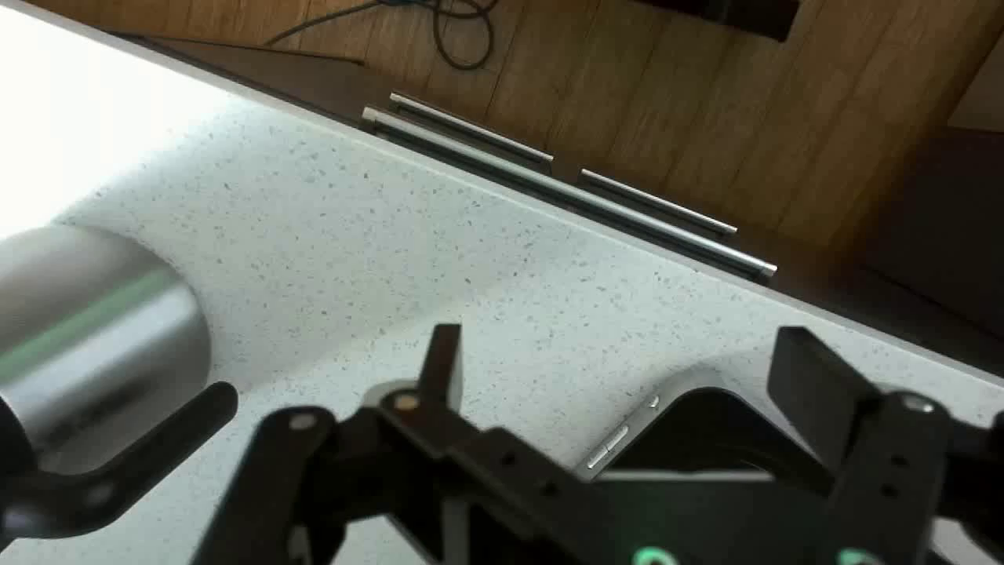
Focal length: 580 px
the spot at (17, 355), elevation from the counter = 0.12 meters
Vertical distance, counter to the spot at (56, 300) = 0.08 meters
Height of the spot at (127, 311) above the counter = 0.06 meters
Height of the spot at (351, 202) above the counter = 0.00 meters
